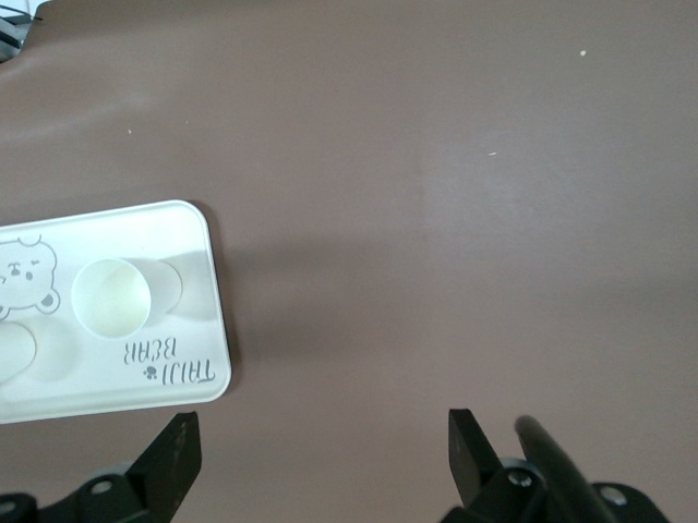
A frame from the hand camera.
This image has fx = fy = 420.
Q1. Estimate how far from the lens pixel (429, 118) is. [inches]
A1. 16.7 inches.

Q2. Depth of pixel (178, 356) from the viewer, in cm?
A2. 46.6 centimetres.

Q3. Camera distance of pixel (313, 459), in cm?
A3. 46.4 centimetres.

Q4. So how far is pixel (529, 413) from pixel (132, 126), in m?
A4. 0.521 metres.

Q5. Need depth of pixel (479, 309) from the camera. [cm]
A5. 43.6 centimetres.

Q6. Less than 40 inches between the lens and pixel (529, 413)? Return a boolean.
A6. True

